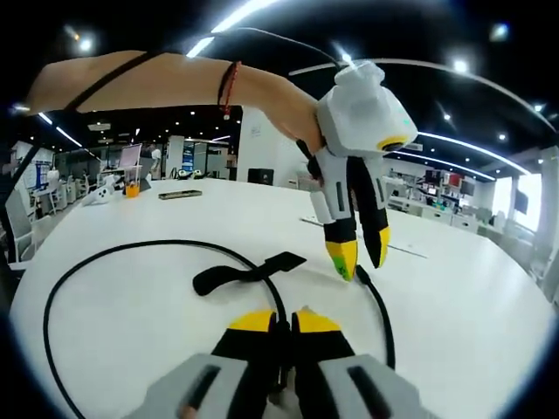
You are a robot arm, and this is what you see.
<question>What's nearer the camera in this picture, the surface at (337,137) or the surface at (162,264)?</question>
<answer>the surface at (337,137)</answer>
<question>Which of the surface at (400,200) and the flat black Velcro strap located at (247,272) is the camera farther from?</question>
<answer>the surface at (400,200)</answer>
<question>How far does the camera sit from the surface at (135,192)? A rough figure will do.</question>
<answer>547mm</answer>
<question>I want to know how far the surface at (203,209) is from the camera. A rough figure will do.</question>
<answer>441mm</answer>
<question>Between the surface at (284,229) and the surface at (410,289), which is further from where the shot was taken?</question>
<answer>the surface at (284,229)</answer>
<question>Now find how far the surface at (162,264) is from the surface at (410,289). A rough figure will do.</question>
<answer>289mm</answer>
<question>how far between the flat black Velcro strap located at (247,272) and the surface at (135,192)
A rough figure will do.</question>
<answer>671mm</answer>
